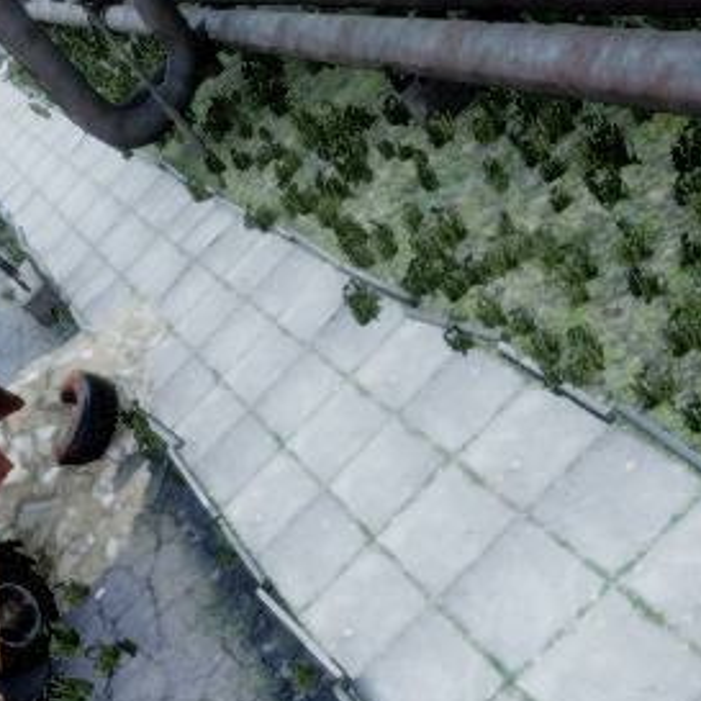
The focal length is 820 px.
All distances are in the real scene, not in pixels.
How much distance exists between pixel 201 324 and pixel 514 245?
4.94 meters

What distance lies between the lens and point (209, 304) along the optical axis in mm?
11972

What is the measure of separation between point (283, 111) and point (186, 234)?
2.62m

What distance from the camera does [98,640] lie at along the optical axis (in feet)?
26.0

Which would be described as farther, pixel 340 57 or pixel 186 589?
pixel 340 57

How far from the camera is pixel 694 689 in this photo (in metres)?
4.93

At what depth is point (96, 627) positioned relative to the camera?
27.9 feet

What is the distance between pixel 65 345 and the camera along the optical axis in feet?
45.8

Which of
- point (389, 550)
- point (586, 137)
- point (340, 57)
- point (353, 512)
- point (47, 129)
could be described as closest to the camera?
point (389, 550)

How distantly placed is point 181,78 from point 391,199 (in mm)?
6012

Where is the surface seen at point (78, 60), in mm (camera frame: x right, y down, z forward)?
(-8167, -8265, 26061)

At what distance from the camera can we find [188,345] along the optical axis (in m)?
11.6

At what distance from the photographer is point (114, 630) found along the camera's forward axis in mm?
8426

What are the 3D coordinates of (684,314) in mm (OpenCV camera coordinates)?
(2616, -207, 6874)

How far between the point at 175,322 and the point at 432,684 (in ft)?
25.2

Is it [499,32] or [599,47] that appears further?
[499,32]

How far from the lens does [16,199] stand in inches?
858

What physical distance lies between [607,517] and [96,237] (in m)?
12.9

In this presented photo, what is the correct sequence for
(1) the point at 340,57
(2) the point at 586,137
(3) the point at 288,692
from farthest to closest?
(1) the point at 340,57, (2) the point at 586,137, (3) the point at 288,692

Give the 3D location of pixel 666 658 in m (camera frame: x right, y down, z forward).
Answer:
(2.03, 2.01, 5.15)

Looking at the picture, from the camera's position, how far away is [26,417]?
36.1 feet

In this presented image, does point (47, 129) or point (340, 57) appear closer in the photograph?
point (340, 57)

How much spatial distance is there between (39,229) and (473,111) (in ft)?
38.4
